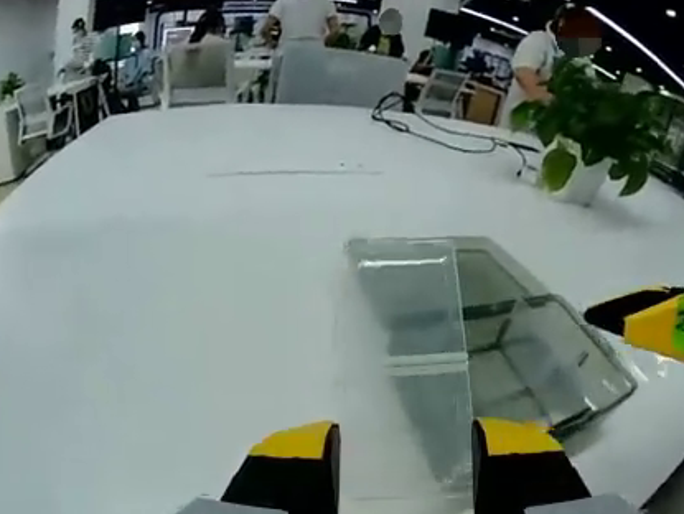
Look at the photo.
farther from viewpoint pixel [412, 50] vs pixel [363, 63] = pixel [412, 50]
pixel [116, 346] observed depth = 229 millimetres
pixel [182, 68] behind pixel [172, 137] (depth) = 948 millimetres
measured depth of pixel [465, 0] = 4266 millimetres
camera range to pixel [361, 465] = 179 millimetres
est. distance pixel [116, 346] to pixel [412, 50] = 5385 millimetres
